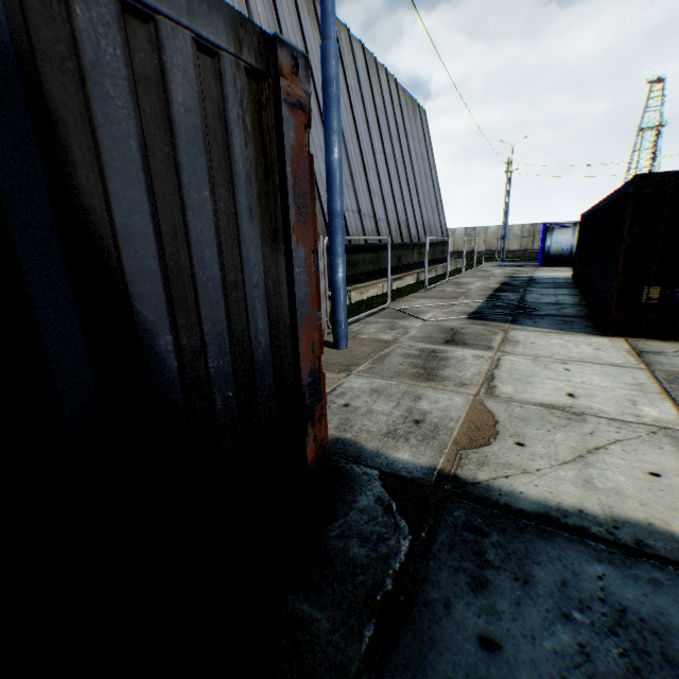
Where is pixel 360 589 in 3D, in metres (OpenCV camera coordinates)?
(0.12, 1.48, 2.01)

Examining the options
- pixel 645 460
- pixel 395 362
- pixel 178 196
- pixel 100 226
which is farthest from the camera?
pixel 395 362

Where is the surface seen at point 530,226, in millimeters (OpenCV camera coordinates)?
(21240, -12532, 37656)

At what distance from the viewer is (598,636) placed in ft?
5.68

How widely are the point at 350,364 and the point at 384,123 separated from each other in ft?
55.7

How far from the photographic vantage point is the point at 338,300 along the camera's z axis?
6.43 meters

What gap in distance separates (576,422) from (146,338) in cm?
423

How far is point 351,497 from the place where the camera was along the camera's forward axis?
2758 millimetres

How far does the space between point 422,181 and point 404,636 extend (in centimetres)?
2447

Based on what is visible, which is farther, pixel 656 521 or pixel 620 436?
pixel 620 436

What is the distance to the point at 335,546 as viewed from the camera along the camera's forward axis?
2.30 metres

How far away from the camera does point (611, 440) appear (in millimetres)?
3375

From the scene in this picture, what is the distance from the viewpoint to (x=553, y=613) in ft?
6.05

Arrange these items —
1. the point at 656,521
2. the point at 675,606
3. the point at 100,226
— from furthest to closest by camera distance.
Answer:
the point at 656,521, the point at 675,606, the point at 100,226

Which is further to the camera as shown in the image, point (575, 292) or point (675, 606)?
point (575, 292)

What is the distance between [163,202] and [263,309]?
28.3 inches

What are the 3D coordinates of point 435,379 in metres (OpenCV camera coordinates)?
(1.43, 0.59, 5.07)

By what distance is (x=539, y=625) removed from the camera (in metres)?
1.79

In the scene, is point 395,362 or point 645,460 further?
point 395,362

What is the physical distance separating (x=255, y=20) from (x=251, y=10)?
10.7 inches

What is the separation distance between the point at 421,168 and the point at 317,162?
529 inches

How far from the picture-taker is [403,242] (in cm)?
1744

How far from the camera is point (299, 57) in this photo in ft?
6.14
